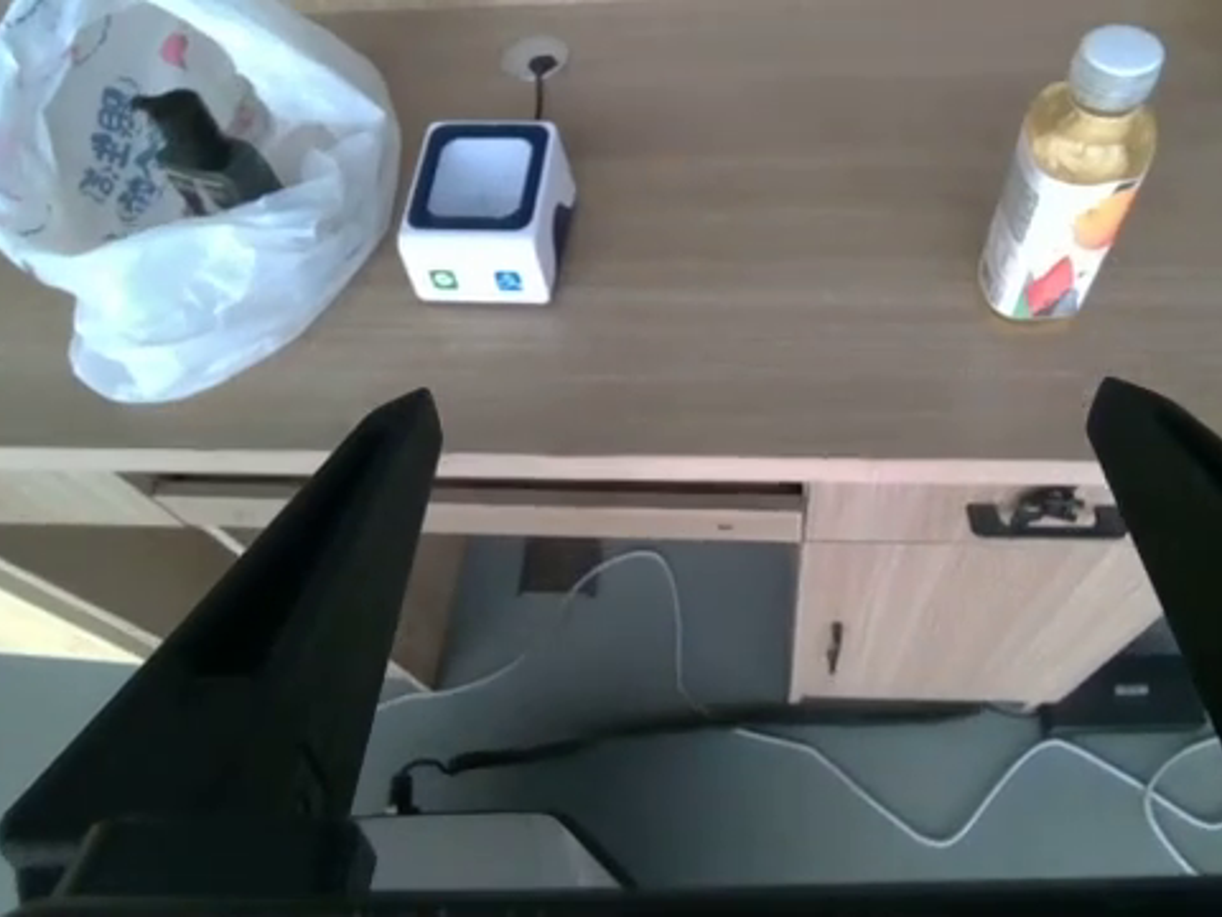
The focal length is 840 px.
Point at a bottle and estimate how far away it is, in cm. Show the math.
Location: (1067, 177)
Edge pixels: (1015, 154), (1136, 192)
Size in pixels = sqrt((1136 - 1015)^2 + (192 - 154)^2) = 127 px
True size ≈ 6.6 cm
Distance = focal length * true size / size in pixels = 840 * 6.6 / 127 = 43.7 cm
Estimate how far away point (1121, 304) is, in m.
0.554
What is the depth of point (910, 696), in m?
1.022
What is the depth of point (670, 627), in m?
1.191
